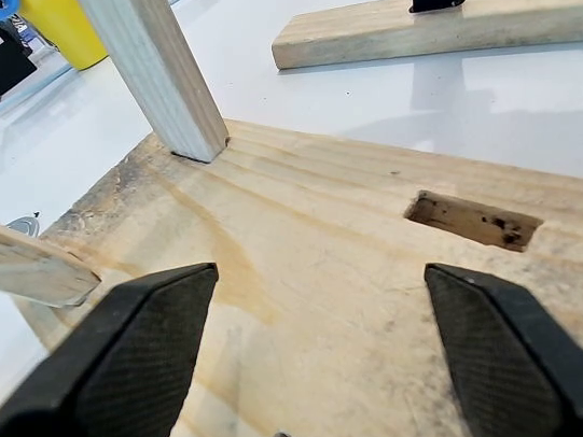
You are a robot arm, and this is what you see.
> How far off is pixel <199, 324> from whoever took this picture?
87 millimeters
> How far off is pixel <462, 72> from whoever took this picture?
186 millimeters
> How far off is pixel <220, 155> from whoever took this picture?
192 millimeters
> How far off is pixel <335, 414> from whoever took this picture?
85 millimeters
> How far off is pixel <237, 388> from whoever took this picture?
100 millimeters
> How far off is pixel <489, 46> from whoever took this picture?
192 millimeters
